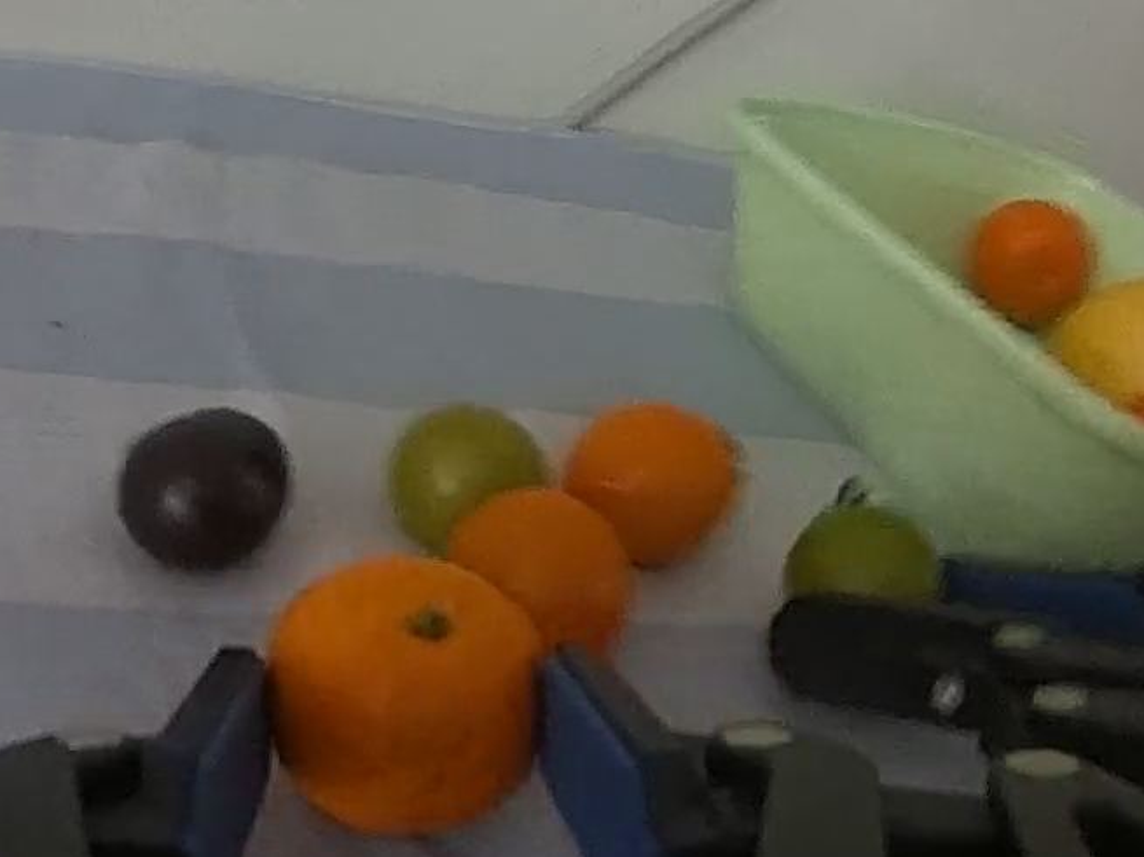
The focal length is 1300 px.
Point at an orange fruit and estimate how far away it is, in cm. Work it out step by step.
Location: (542, 543)
Endpoints: (484, 502), (622, 623)
Apparent span = √((622 − 484)² + (623 − 502)²) = 184 px
True span ≈ 2.8 cm
Depth = focal length × true span / apparent span = 1300 × 2.8 / 184 = 19.8 cm
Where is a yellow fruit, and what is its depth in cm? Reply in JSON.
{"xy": [1134, 337], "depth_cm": 28.3}
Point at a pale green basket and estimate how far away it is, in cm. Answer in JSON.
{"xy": [851, 220], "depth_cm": 28.0}
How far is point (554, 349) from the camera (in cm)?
30.1
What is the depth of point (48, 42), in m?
0.391
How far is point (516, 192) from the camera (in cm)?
38.5
